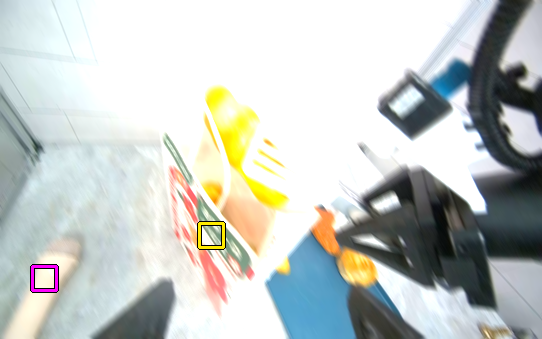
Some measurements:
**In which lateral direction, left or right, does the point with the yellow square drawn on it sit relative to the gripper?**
To line up with the point with the yellow square drawn on it, the gripper must shift left.

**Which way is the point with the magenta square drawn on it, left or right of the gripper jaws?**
Relative to the gripper, the point with the magenta square drawn on it is on the left.

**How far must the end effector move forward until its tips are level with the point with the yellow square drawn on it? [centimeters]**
The forward offset of the point with the yellow square drawn on it from the gripper's fingertips along the gripper's pointing direction is 11.8 centimetres.

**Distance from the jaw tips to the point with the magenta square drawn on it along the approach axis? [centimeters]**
For the fingertips to be even with the point with the magenta square drawn on it, the arm must advance 14.1 centimetres.

